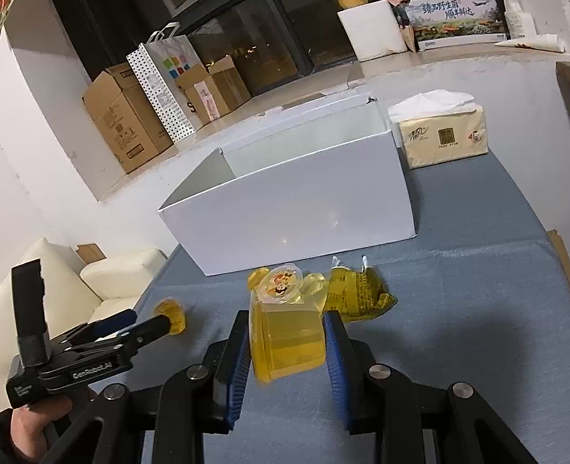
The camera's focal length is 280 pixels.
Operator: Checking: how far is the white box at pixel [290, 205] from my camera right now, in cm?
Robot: 27.9cm
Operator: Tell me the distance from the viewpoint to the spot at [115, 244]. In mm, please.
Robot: 995mm
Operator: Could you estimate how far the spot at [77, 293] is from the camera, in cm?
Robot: 103.7cm
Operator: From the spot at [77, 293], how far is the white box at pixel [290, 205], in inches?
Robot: 50.6in
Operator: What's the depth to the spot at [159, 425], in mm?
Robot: 49mm
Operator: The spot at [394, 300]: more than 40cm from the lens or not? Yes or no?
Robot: no
